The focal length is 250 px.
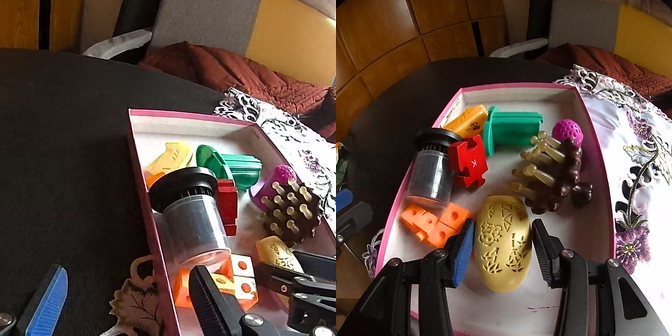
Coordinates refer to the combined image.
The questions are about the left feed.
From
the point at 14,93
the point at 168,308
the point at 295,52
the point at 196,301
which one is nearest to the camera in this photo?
the point at 196,301

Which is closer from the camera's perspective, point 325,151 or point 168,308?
point 168,308

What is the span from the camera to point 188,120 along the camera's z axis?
1.078 ft

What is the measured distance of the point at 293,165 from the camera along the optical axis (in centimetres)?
35.5

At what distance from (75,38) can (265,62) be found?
983mm

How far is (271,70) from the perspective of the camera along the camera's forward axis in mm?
831

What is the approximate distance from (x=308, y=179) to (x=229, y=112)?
17.4cm

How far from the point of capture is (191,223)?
17.4 centimetres

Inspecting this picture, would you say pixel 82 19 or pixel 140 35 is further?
pixel 82 19

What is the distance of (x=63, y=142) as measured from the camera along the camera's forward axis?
279mm

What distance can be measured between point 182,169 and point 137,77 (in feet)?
1.129

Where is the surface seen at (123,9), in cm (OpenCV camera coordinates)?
(-17.1, -73.8, 99.7)

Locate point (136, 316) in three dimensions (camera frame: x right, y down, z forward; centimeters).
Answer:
(-1.9, 10.0, 15.1)

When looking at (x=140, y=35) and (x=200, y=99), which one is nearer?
(x=200, y=99)

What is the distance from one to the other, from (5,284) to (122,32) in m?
1.149

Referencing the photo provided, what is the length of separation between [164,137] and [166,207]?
145mm

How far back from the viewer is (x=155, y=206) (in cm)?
19.6

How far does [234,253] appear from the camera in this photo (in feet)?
0.691

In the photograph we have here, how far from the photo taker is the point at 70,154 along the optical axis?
0.867ft

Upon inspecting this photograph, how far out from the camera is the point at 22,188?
21.4cm

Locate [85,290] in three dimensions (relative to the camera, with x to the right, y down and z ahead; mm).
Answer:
(-57, 86, 157)

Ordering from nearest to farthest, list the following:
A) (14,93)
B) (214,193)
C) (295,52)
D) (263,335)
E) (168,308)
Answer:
(263,335)
(168,308)
(214,193)
(14,93)
(295,52)

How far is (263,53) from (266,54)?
0.042 ft
